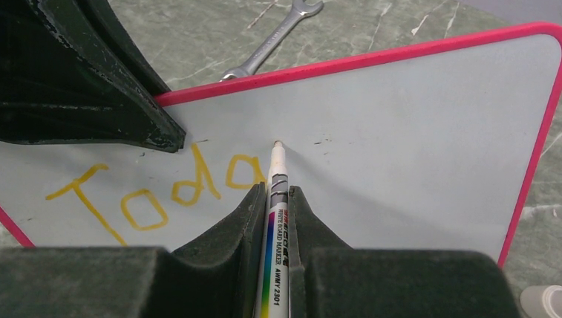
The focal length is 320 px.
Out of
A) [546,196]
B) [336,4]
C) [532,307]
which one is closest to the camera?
[532,307]

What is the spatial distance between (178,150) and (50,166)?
70 millimetres

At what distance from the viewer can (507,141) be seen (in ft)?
0.688

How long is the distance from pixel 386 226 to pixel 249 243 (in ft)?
0.584

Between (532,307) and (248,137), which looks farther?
(532,307)

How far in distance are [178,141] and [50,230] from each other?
10.9 centimetres

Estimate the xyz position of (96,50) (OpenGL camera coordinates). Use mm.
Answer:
(-72, 43, -126)

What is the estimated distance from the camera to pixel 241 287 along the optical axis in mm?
75

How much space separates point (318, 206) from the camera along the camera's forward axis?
22.1 cm

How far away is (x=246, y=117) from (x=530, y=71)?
6.69 inches

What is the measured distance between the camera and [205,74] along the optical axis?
482mm

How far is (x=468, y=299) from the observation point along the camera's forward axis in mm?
30

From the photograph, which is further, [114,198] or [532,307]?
[532,307]

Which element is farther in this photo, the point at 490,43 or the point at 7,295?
the point at 490,43

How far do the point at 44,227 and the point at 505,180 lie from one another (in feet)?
1.026

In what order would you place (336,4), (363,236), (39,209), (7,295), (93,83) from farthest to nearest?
(336,4)
(363,236)
(39,209)
(93,83)
(7,295)

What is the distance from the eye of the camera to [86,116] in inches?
6.00

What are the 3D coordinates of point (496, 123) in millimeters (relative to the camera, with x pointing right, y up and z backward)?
(139, 23, -201)

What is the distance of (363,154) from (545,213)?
31.4cm

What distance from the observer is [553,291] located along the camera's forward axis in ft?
0.961

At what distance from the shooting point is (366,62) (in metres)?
0.170

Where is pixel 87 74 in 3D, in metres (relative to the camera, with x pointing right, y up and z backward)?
(-0.081, 0.035, -0.136)

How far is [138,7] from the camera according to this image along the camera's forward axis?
54.7 centimetres
